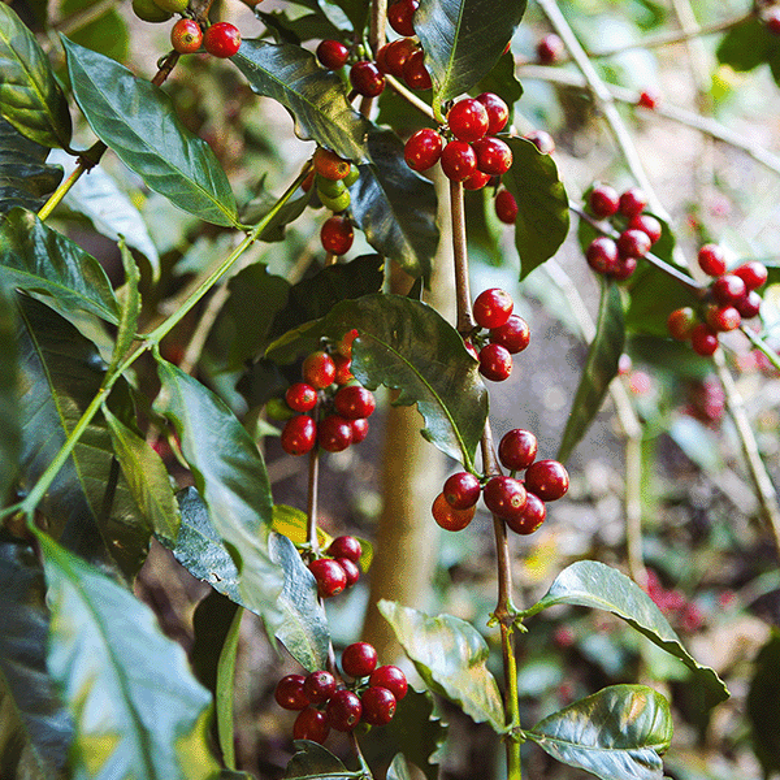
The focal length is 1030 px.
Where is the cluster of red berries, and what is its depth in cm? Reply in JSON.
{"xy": [505, 488], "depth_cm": 31.9}
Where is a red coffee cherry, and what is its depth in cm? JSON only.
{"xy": [546, 480], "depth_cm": 34.0}
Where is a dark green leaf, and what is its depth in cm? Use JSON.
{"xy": [90, 460], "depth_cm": 31.0}
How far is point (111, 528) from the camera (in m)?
0.306
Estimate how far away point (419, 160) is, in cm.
34.0
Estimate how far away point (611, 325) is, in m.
0.425
